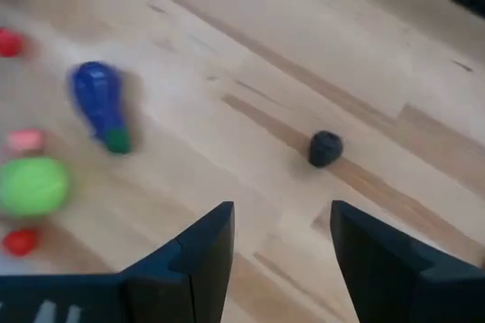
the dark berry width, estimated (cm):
2.3
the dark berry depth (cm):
20.3
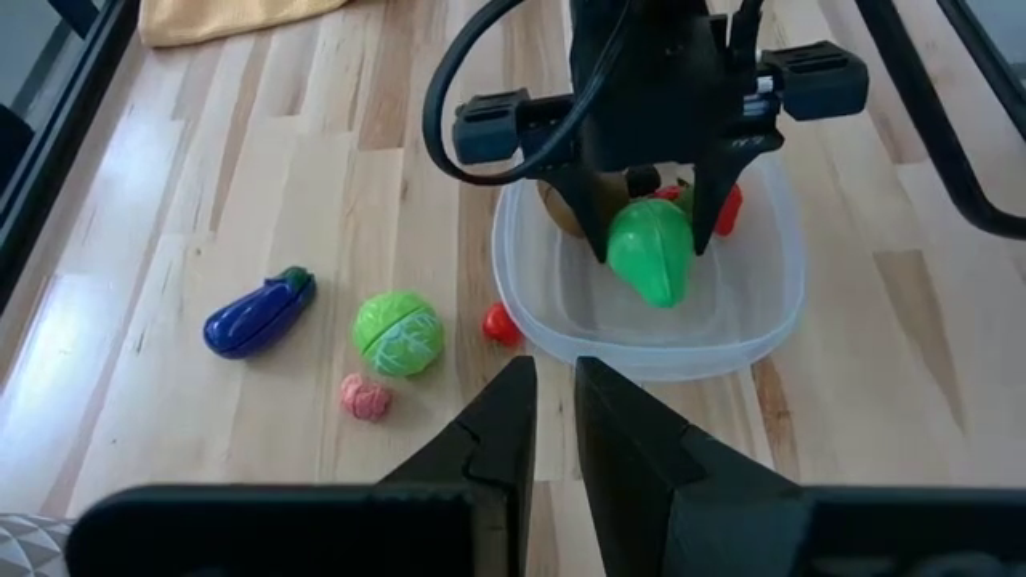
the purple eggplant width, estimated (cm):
3.3
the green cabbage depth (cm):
29.1
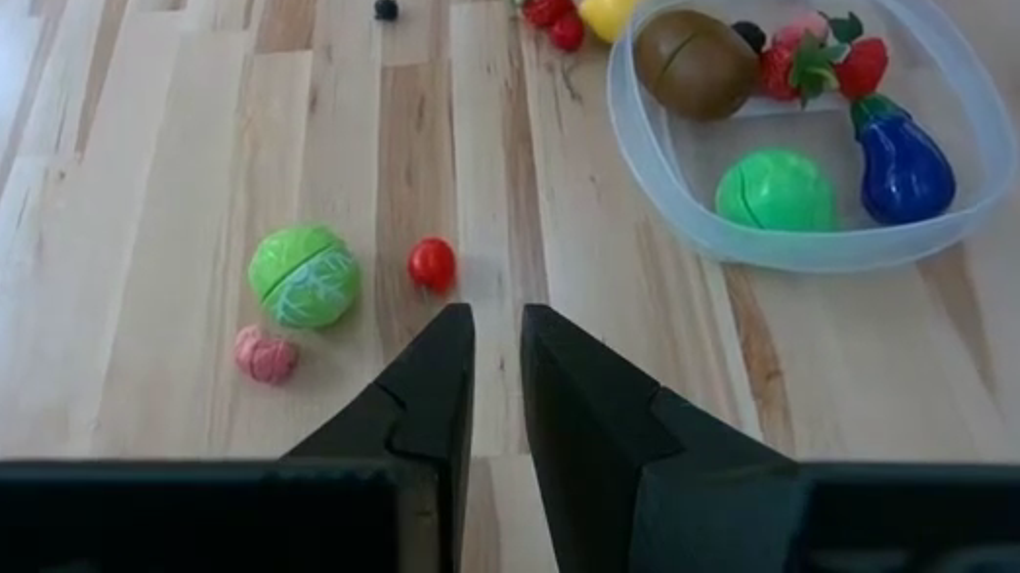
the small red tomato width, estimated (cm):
2.4
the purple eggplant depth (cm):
30.1
